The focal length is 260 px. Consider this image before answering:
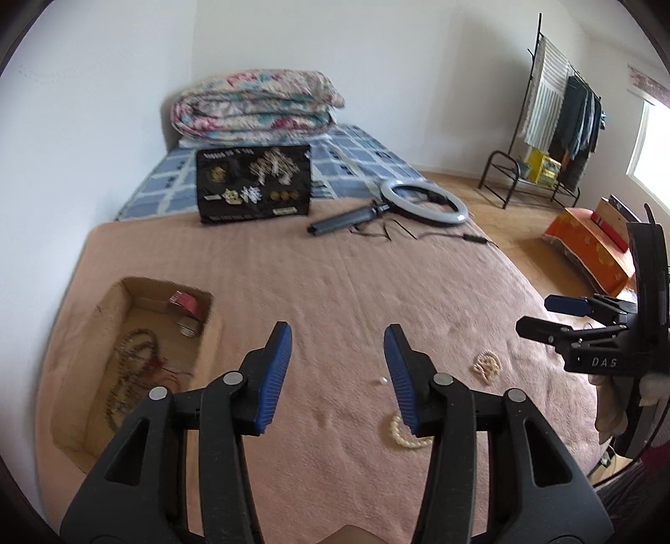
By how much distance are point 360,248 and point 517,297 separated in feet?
1.126

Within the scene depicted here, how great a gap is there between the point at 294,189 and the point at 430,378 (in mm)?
481

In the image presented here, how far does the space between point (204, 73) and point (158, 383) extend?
5.039 feet

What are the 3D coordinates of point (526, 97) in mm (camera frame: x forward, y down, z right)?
(1180, -1200, 1377)

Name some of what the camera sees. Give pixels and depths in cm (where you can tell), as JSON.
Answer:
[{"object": "cream pearl bracelet", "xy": [404, 435]}, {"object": "loose pearl", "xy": [382, 381], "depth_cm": 28.7}, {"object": "pinkish-brown bed blanket", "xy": [335, 285], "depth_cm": 40.5}, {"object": "shallow cardboard box", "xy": [125, 359], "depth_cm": 23.7}]

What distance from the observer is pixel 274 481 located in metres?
0.185

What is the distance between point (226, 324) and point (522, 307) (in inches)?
20.76

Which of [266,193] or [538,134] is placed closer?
[266,193]

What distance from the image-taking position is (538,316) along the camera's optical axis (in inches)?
15.56

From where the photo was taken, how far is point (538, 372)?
299mm

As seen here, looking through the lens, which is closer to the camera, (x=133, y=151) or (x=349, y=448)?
(x=349, y=448)

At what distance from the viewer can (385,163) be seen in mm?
951

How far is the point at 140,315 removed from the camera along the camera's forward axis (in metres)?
0.293

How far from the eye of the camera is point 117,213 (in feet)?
1.695

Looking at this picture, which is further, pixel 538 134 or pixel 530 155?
pixel 530 155

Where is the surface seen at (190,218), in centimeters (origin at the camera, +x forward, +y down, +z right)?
(48.8, -9.8, -31.1)

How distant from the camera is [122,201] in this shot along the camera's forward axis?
0.546 meters

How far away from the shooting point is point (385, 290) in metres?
0.410
